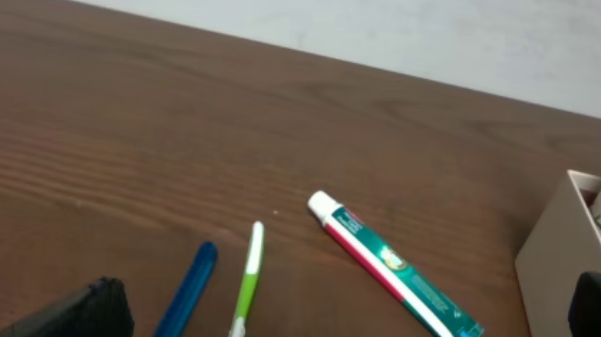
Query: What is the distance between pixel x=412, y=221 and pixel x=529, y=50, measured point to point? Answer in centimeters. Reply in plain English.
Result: The real-world distance between pixel x=412, y=221 and pixel x=529, y=50 is approximately 33.1 cm.
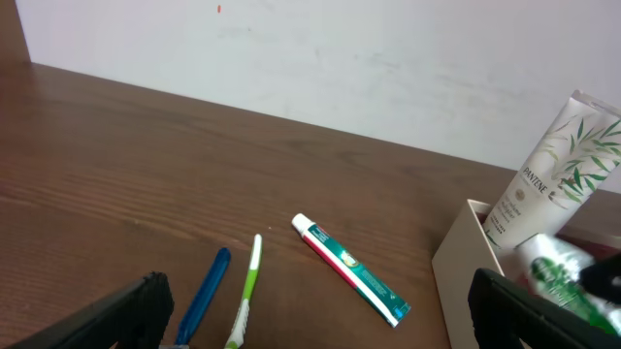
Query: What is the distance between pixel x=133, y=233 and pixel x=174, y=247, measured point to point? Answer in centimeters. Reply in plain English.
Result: The real-world distance between pixel x=133, y=233 and pixel x=174, y=247 is approximately 4.5 cm.
